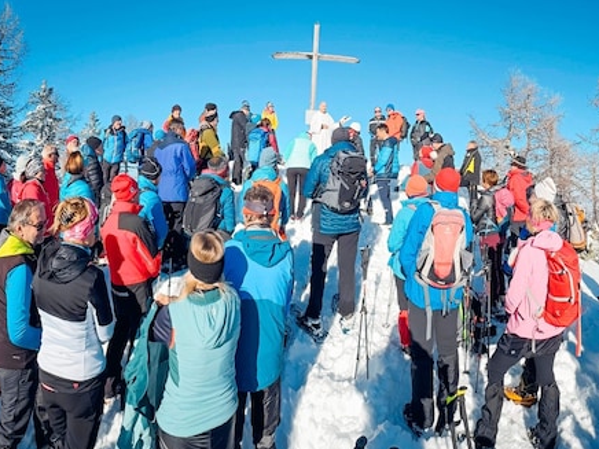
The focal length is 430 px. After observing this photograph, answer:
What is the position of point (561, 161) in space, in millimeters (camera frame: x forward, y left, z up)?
(26725, -16784, 4053)

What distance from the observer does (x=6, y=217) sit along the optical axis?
7433 mm

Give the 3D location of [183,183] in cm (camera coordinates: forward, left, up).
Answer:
(749, 196, 70)

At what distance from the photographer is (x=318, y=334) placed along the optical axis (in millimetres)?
6224

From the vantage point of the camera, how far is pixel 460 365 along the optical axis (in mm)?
6071

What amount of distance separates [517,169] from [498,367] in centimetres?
446

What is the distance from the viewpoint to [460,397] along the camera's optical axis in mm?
3577

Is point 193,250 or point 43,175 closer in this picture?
point 193,250

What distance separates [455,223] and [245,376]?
8.38 feet

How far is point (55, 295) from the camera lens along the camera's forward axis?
3320 mm

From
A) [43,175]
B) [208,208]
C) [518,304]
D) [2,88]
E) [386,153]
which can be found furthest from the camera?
[2,88]

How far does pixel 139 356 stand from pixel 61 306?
2.54 feet

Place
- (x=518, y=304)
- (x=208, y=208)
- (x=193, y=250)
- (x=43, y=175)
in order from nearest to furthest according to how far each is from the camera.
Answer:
(x=193, y=250)
(x=518, y=304)
(x=208, y=208)
(x=43, y=175)

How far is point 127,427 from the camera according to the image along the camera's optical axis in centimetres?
327

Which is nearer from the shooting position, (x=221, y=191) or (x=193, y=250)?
(x=193, y=250)

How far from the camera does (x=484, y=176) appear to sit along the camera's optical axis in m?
7.61

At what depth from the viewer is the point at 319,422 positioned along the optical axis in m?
4.96

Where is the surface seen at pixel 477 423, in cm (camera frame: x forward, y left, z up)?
(461, -193, -216)

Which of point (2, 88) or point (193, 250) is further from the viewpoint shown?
point (2, 88)

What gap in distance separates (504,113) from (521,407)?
2931 centimetres

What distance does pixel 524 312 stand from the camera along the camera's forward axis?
4206 millimetres

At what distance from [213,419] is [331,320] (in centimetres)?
387

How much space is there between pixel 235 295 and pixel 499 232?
6.32 metres
